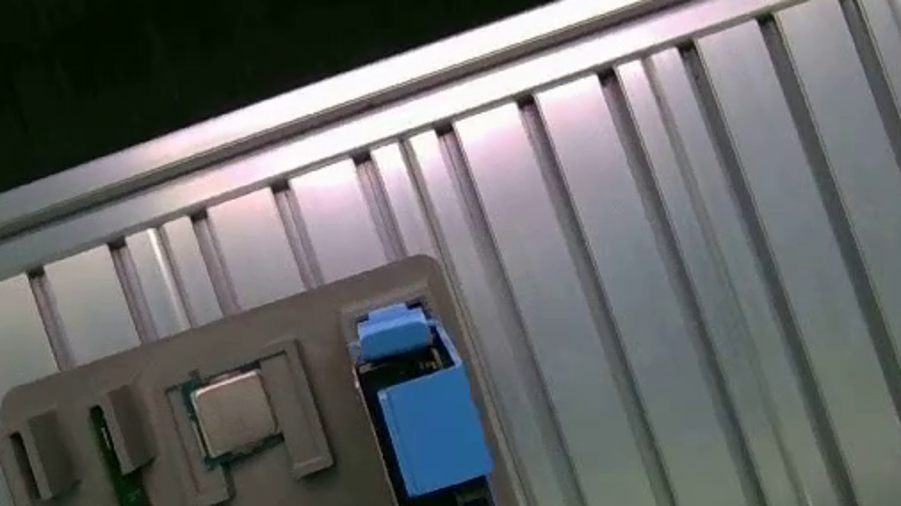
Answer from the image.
Depth to the square silver processor chip located at x=234, y=412, please.
(1) 30.4 centimeters
(2) 71.3 centimeters
(3) 109.2 centimeters
(4) 46.6 centimeters
1
Width of the square silver processor chip located at x=234, y=412 please.
(1) 1.7 centimeters
(2) 3.1 centimeters
2
